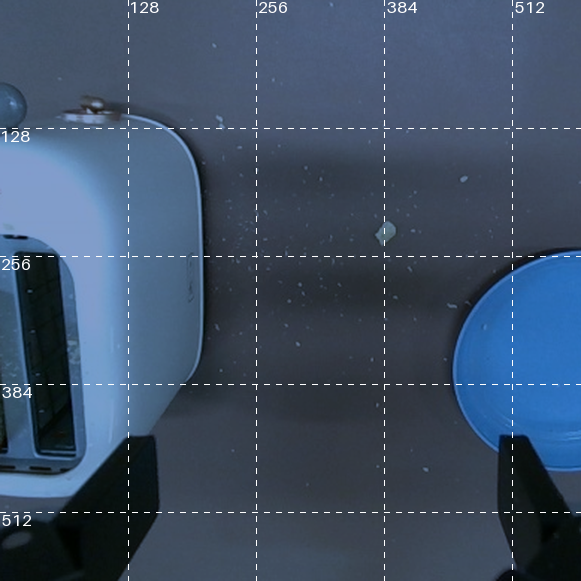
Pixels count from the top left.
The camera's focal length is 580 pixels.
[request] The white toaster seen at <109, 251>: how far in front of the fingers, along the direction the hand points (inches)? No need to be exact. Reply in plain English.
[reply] The white toaster seen at <109, 251> is 6 inches ahead.
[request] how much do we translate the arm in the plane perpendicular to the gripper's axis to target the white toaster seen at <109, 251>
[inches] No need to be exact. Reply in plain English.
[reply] 5 inches left and 1 inch up, then it's aligned.
